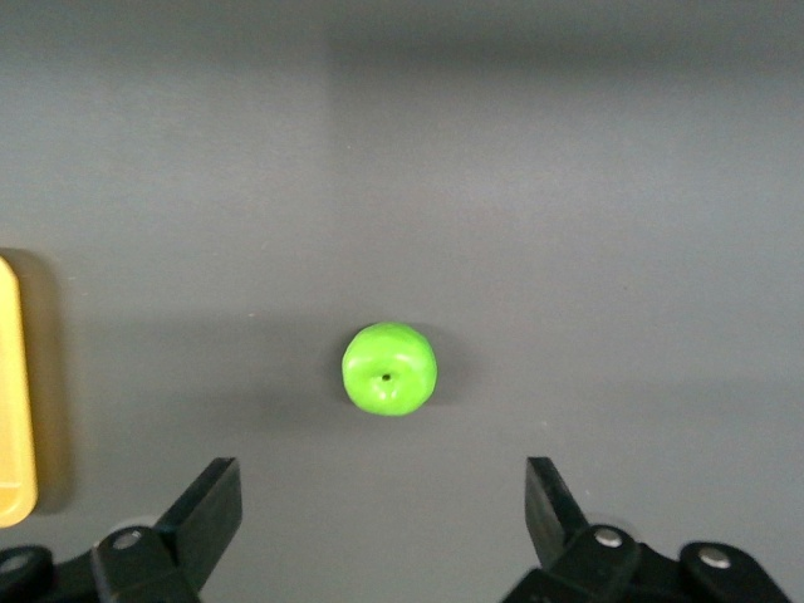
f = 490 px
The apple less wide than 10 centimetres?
yes

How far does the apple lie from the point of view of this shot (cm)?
38.5

